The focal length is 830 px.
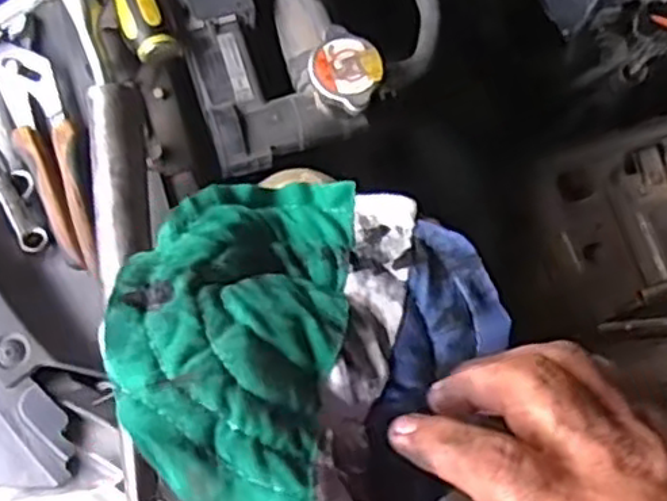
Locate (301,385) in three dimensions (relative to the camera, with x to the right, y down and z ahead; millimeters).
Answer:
(-13, 54, 327)

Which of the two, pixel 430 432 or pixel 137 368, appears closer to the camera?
pixel 430 432

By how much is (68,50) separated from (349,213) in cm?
26.9

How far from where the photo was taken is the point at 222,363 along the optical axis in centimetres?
32.2

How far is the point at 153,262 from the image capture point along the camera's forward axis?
0.355m

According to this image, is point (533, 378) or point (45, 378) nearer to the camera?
point (533, 378)

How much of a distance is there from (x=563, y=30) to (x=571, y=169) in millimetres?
131

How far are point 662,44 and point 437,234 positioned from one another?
39.3 cm

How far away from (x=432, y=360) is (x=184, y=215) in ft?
0.423

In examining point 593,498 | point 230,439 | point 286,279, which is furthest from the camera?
point 286,279

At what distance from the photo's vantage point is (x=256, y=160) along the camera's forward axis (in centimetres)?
53.2

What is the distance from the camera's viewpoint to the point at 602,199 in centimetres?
72.9

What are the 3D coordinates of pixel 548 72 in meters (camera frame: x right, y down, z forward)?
(0.205, -0.169, 0.808)

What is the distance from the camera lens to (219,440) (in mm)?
305

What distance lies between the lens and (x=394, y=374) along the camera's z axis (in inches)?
14.19

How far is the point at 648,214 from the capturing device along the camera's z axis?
725 millimetres

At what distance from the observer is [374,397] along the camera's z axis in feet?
1.149

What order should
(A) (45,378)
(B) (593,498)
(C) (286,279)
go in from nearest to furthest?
1. (B) (593,498)
2. (C) (286,279)
3. (A) (45,378)

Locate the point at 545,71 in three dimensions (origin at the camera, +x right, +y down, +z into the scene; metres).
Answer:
(0.203, -0.170, 0.808)

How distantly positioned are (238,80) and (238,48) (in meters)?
0.024

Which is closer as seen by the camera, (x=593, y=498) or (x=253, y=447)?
(x=593, y=498)

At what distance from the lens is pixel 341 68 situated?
0.500m

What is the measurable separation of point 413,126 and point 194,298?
372 mm
